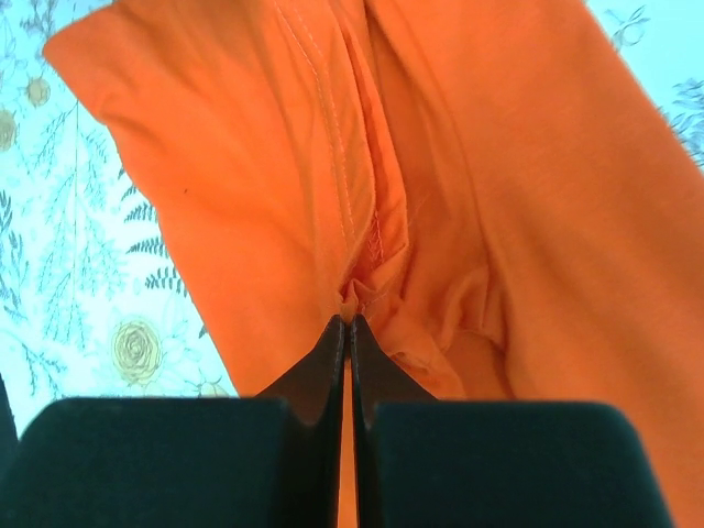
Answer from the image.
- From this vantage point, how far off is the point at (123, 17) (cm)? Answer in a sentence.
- The point at (123, 17) appears at a camera distance of 21.7 cm.
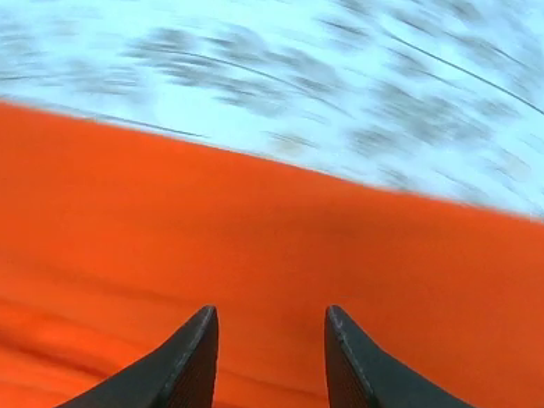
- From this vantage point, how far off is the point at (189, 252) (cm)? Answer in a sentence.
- The point at (189, 252) appears at a camera distance of 25.6 cm.
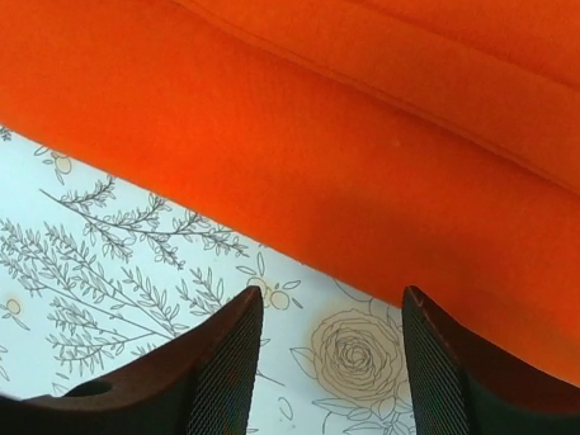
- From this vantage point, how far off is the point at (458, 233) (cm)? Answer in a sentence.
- The point at (458, 233) appears at a camera distance of 15.9 cm.
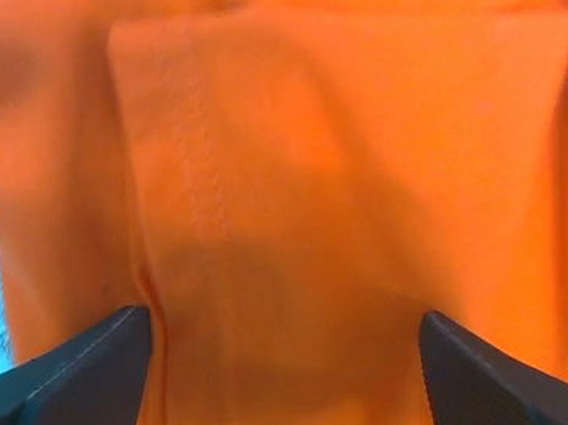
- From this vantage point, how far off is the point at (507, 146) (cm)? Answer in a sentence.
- The point at (507, 146) appears at a camera distance of 14.1 cm.
